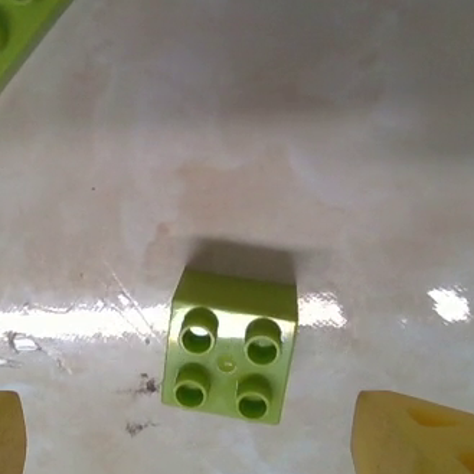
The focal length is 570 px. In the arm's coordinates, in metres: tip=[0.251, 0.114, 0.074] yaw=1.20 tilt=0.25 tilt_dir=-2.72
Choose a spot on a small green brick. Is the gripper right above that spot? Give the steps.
Small green brick: pixel (228, 345)
Going straight down, the gripper lands at: (224, 290)
Gap right in the picture ~ 0.002 m
Gap up in the picture ~ -0.012 m
Picture right, in the arm's axes = (cos(yaw), sin(yaw)) = (cos(1.20), sin(1.20)) = (0.362, 0.932)
Picture up, in the arm's axes = (-sin(yaw), cos(yaw)) = (-0.932, 0.362)
Move = gap right * picture right + gap up * picture up = 0.002 * (0.362, 0.932) + (-0.012) * (-0.932, 0.362) = (0.012, -0.002) m
Target = tip + move = (0.251, 0.114) + (0.012, -0.002) = (0.263, 0.112) m
Distance to move = sqrt(0.012**2 + (-0.002)**2) = 0.012 m
Lined up (within 0.02 m)? 0.012 < 0.02, so yes
